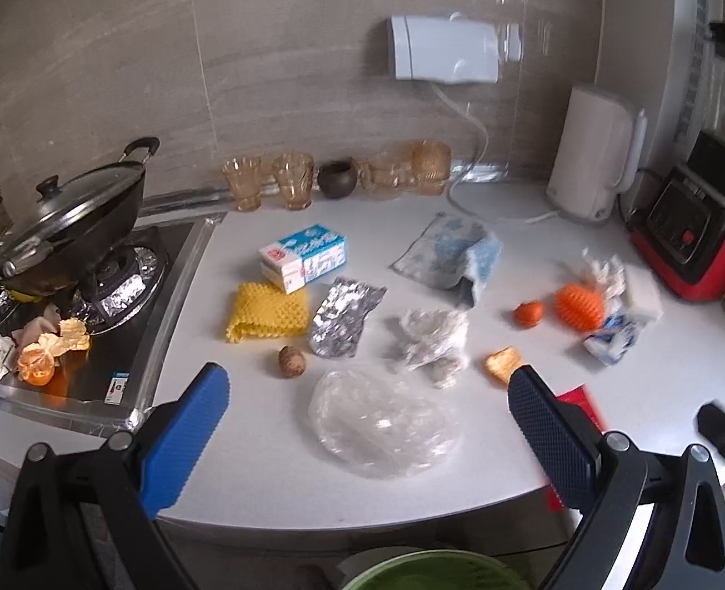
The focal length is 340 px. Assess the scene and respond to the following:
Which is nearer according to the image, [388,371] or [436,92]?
[388,371]

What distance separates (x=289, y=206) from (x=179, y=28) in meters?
0.41

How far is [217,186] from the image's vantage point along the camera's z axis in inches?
24.86

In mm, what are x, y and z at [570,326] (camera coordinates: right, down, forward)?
(267, 44, 381)

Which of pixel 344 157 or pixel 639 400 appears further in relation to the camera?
pixel 344 157

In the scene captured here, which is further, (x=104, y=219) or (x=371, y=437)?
(x=104, y=219)

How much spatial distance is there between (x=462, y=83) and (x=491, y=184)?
222 millimetres

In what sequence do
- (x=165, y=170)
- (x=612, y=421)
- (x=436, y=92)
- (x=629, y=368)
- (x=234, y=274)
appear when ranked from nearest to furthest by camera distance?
1. (x=612, y=421)
2. (x=629, y=368)
3. (x=234, y=274)
4. (x=436, y=92)
5. (x=165, y=170)

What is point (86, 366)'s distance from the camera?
349 mm

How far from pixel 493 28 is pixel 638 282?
1.606ft

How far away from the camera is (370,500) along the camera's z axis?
0.26 meters

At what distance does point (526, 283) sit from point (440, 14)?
0.48 m

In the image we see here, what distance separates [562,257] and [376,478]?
43.3 cm

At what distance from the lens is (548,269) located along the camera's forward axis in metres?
0.46

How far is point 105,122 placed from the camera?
0.48 metres

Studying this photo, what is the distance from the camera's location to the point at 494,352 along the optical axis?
0.37 m

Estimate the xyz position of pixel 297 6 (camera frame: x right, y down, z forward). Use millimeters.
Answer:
(-111, -473, 408)

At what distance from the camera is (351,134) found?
0.59 meters

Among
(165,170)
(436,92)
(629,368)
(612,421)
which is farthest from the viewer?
(165,170)

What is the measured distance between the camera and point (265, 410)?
328mm

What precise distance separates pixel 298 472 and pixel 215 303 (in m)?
0.26

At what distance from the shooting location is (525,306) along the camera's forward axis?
383mm

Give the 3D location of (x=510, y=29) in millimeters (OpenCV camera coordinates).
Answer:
(274, -487, 446)
